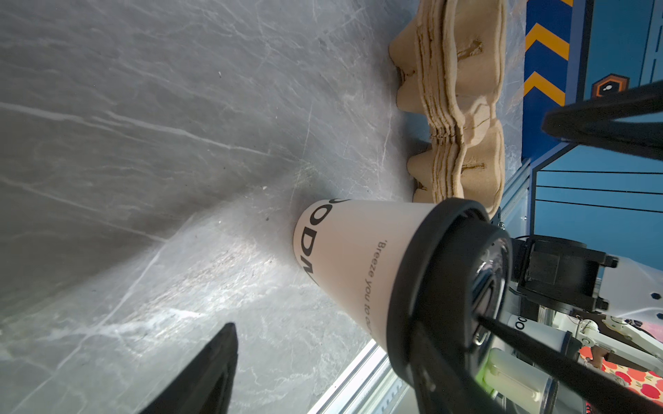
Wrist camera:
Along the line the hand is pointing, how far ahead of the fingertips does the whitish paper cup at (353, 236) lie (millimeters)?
About 44 mm
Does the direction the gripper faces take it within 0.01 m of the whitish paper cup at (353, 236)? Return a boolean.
False
